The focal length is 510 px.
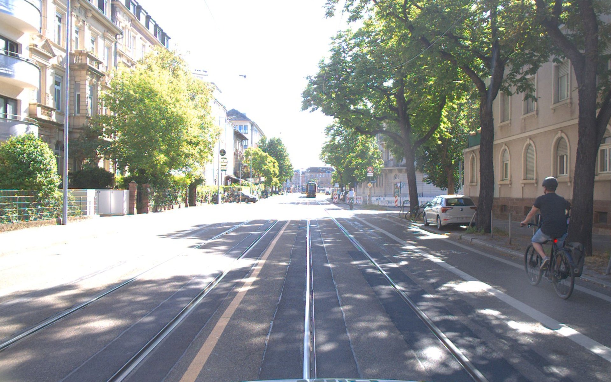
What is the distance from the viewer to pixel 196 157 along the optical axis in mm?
37319

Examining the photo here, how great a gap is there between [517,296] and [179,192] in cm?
3331

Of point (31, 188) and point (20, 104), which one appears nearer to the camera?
point (31, 188)

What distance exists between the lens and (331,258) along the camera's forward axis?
467 inches

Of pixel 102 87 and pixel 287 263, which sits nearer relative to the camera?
pixel 287 263

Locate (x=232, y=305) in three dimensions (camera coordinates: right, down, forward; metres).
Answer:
(-1.04, 1.50, 6.86)

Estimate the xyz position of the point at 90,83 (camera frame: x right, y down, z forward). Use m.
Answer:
(-14.74, -6.66, 34.51)

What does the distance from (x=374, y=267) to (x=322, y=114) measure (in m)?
22.8

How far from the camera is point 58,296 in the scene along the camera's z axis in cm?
731

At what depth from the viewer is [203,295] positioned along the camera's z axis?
25.1 feet

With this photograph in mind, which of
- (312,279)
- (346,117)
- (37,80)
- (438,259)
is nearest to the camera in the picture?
(312,279)

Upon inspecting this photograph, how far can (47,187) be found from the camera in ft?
61.6

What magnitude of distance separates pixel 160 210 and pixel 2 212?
16.6 meters

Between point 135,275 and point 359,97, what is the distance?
24104 mm

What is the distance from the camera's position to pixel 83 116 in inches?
1317

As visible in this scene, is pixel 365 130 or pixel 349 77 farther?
pixel 365 130

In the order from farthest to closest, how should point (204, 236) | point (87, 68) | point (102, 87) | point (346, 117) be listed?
1. point (102, 87)
2. point (87, 68)
3. point (346, 117)
4. point (204, 236)

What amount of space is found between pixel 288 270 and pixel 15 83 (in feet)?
74.6

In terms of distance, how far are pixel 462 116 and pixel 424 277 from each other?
3635 cm

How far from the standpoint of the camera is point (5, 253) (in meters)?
11.9

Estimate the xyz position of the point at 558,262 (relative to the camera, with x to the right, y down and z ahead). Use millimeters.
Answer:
(3799, 1088, 7884)

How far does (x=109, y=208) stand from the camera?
2729 cm

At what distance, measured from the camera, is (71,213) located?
2147cm
